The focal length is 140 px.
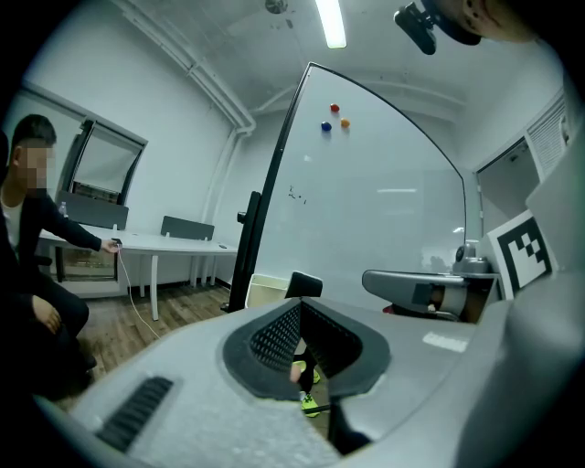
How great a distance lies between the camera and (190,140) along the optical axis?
4.605ft

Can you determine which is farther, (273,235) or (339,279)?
(339,279)

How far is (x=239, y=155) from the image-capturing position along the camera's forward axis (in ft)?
7.304

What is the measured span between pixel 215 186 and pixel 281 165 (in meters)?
2.250

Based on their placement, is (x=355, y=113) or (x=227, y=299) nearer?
(x=355, y=113)

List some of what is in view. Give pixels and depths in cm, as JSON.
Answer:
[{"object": "eraser", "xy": [304, 285], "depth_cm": 21.3}, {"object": "box", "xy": [264, 291], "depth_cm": 23.3}]

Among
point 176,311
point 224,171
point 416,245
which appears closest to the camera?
point 416,245

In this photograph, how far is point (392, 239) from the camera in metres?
0.355

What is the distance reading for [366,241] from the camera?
334 mm

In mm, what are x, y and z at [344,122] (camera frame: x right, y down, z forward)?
(139, -317, 321)

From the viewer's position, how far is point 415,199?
1.266ft

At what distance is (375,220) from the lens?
13.37 inches

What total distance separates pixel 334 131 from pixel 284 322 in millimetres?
427

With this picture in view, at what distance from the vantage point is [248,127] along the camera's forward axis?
6.456 ft

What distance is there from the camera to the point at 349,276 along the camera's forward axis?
323 millimetres

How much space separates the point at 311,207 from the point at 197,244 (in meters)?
1.798

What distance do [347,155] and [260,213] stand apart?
27.0cm

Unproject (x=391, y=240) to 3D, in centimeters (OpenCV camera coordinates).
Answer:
(27.9, 2.4, 35.4)
